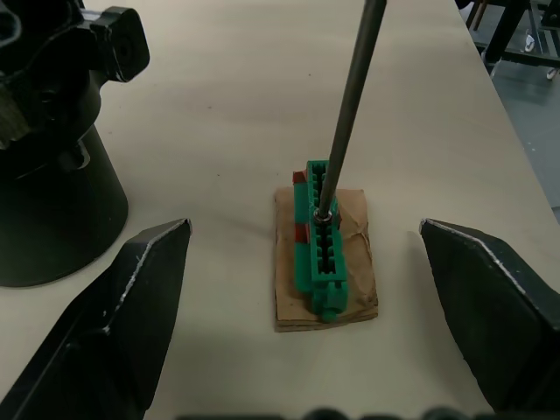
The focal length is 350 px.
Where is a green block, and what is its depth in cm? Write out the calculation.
Location: (319, 266)
Opposite edges: (312, 161), (323, 320)
Span in pixels = sqrt((323 - 312)^2 + (320 - 161)^2) = 159 px
Actual span: about 4.4 cm
Depth = focal length * actual span / span in pixels = 350 * 4.4 / 159 = 9.7 cm
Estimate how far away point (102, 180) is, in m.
0.098
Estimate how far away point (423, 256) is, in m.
0.105
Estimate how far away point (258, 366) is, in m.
0.083
